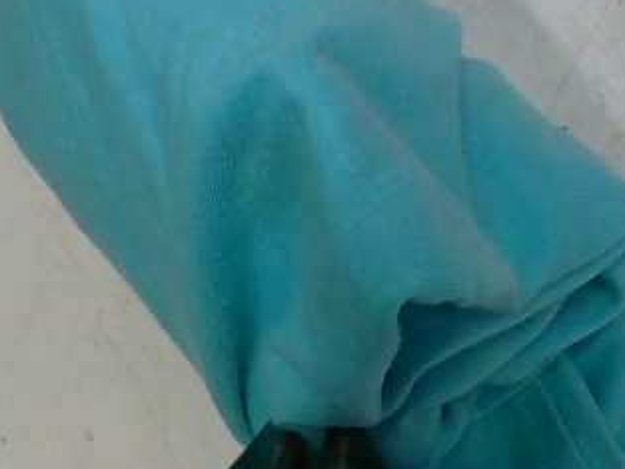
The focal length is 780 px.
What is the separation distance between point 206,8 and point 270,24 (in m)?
0.013

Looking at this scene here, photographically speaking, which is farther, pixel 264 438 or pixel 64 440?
pixel 64 440

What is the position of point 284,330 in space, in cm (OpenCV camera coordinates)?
(-0.4, 1.6, 12.6)

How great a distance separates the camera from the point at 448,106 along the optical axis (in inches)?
5.22

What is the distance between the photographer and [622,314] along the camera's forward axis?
0.508 feet

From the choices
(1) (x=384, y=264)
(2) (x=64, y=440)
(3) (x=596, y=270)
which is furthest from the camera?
(2) (x=64, y=440)

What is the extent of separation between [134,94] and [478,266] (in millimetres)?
66

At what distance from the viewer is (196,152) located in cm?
12.5

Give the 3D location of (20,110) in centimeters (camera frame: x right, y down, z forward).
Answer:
(-6.4, -2.7, 18.0)

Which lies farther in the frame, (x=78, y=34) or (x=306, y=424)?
(x=78, y=34)

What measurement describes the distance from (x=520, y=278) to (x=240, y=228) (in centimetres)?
4.6

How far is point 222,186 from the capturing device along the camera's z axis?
12.6 centimetres

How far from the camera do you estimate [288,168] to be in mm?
122

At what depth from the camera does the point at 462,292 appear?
0.377ft

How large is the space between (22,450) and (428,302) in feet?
0.602

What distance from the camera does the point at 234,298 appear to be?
0.131 metres

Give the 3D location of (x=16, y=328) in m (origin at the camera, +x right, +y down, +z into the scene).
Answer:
(-0.096, 0.031, 0.258)

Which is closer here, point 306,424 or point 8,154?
point 306,424

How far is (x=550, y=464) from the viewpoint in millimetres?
152

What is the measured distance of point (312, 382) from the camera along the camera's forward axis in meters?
0.122

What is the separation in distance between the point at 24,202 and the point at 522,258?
7.43 inches

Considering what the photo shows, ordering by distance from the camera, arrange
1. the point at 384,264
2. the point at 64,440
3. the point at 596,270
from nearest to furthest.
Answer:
the point at 384,264
the point at 596,270
the point at 64,440

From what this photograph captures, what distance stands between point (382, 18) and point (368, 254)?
43 mm
